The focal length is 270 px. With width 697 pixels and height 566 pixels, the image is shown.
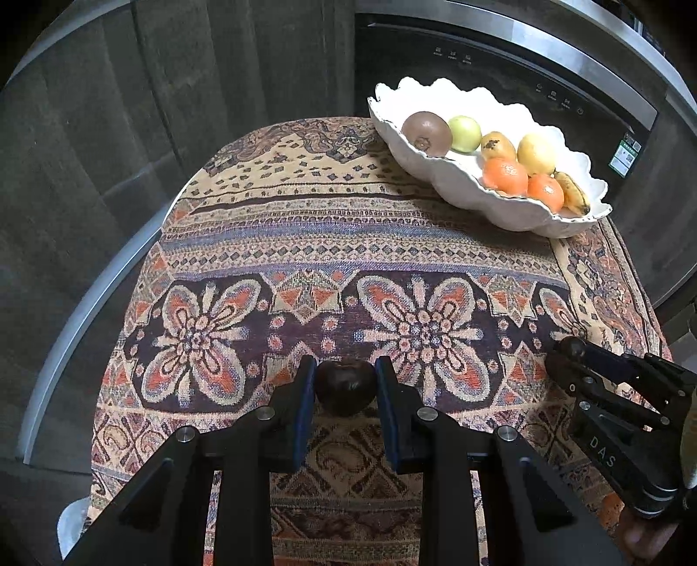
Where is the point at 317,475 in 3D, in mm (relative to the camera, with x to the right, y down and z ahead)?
(-15, 97, 121)

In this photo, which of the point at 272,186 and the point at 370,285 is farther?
the point at 272,186

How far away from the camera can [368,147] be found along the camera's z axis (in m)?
0.278

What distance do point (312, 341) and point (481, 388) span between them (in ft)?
0.365

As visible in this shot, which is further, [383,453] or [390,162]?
[390,162]

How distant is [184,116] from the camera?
0.829 ft

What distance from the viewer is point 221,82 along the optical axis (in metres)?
0.262

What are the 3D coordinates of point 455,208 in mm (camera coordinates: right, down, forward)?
(104, -82, 228)

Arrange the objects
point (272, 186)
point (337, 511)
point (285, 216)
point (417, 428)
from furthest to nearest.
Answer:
point (272, 186) → point (285, 216) → point (337, 511) → point (417, 428)

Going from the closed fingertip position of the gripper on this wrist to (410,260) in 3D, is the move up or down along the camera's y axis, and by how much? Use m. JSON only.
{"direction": "up", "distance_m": 0.062}

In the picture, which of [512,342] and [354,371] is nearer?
[354,371]

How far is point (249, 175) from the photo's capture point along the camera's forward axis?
250 mm

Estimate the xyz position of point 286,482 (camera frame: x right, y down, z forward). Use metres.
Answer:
(-0.032, 0.102, 0.119)

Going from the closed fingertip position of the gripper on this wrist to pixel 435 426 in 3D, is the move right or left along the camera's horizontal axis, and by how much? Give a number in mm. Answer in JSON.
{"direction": "right", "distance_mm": 27}

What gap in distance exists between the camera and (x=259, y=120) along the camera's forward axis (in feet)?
1.218

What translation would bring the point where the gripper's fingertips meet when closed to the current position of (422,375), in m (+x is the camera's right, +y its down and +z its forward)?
(0.047, 0.013, 0.021)

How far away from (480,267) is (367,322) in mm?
105

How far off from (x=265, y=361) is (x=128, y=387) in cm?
11.2

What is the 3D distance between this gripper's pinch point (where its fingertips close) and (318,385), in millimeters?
18

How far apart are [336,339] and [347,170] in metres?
0.179

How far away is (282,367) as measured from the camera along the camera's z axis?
0.153 meters

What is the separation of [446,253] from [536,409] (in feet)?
0.451

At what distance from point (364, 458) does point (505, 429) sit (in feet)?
0.290

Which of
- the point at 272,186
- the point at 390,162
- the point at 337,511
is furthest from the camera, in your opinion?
the point at 390,162

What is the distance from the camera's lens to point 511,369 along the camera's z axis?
0.151m

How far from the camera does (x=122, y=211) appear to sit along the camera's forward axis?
0.248 meters

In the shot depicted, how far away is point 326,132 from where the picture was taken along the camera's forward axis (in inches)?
11.87
